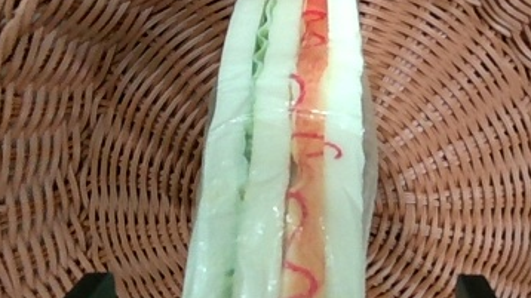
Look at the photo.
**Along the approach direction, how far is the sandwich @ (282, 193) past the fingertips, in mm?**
Around 8 mm to go.

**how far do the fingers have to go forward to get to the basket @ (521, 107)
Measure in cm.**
Something like 9.7 cm.

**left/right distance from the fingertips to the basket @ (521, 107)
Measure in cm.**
9.6 cm to the right, approximately.

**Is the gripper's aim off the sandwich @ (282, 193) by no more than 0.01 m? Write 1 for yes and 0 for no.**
0

